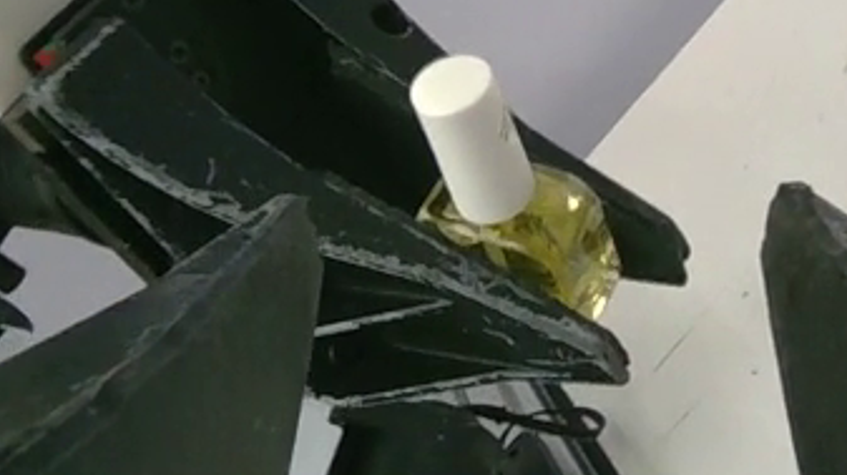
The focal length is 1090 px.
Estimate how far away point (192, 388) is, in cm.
9.5
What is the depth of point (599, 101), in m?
0.82
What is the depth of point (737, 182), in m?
0.65
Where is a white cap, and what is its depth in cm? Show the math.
Location: (461, 106)
Opposite edges: (440, 58), (507, 220)
Apparent size = √((507 - 440)² + (220 - 58)²) = 175 px
Actual size ≈ 3.3 cm
Depth = focal length · actual size / apparent size = 1090 · 3.3 / 175 = 20.6 cm
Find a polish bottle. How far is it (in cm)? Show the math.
Location: (511, 209)
Opposite edges: (452, 241), (543, 165)
Apparent size = √((543 - 452)² + (241 - 165)²) = 119 px
Actual size ≈ 2.3 cm
Depth = focal length · actual size / apparent size = 1090 · 2.3 / 119 = 21.1 cm
